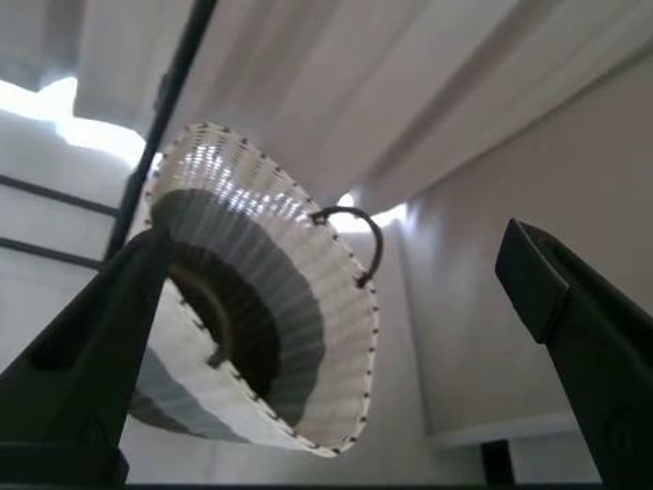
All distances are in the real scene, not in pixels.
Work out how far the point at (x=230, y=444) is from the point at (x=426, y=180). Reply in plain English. The vector from the point at (x=230, y=444) to the point at (x=426, y=180) has a length of 94.9 cm.
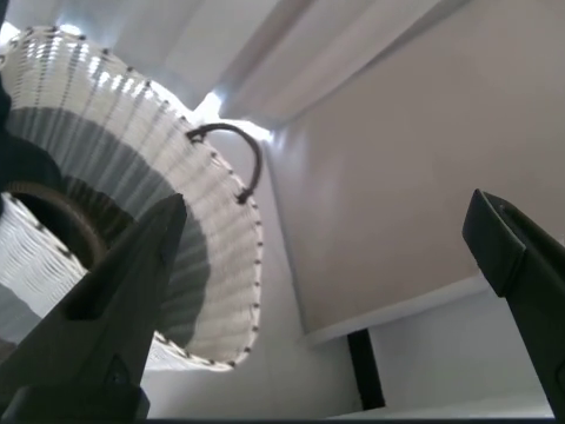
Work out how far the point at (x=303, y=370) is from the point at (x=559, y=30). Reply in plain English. The vector from the point at (x=303, y=370) to the point at (x=559, y=30) has a length of 114.7 cm.
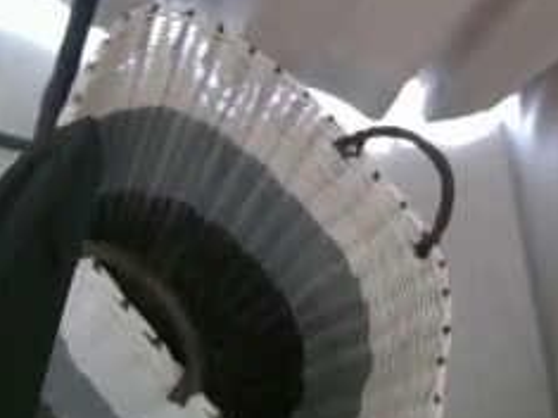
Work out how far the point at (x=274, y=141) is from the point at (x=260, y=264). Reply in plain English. The vector from the point at (x=274, y=141) to the point at (x=260, y=264) has a length of 21.8 cm.
